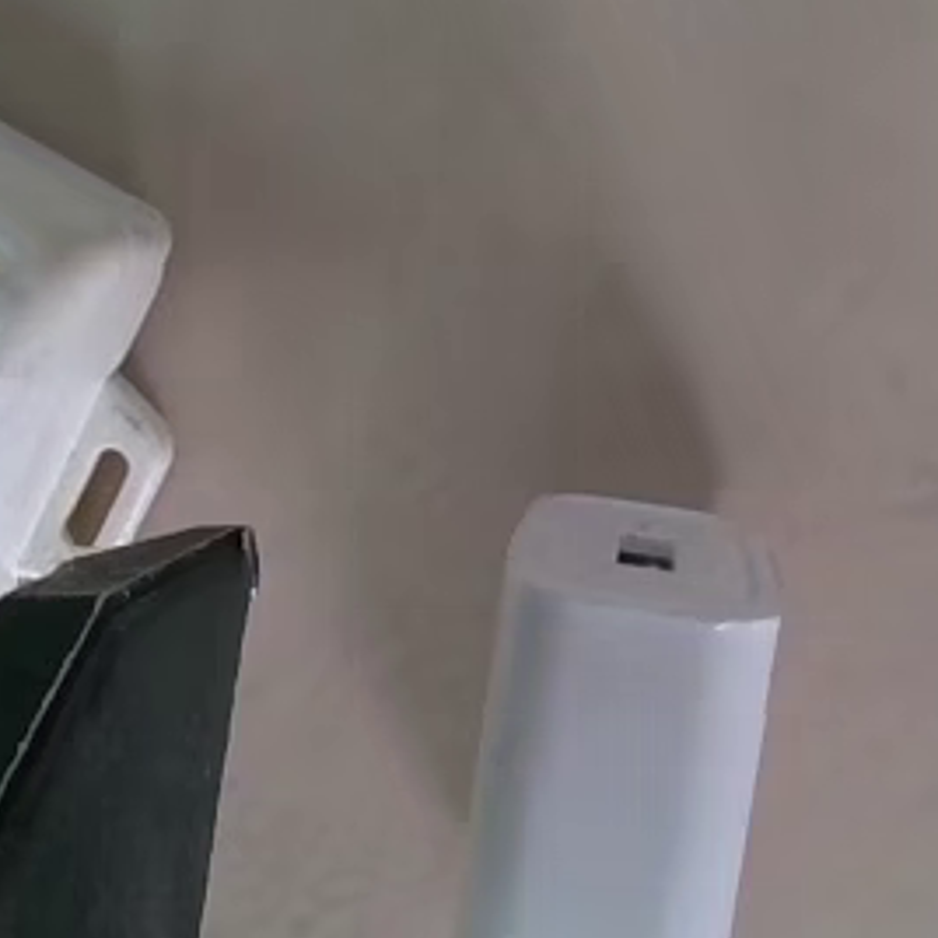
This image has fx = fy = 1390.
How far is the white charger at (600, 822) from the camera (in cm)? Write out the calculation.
True size ≈ 2.3 cm
Edges: (474, 804), (744, 844)
Size in pixels = √((744 - 474)² + (844 - 804)²) = 273 px
Depth = focal length × true size / size in pixels = 1390 × 2.3 / 273 = 11.7 cm
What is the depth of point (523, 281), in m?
0.14
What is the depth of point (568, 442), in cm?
14.2
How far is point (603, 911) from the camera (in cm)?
11.5
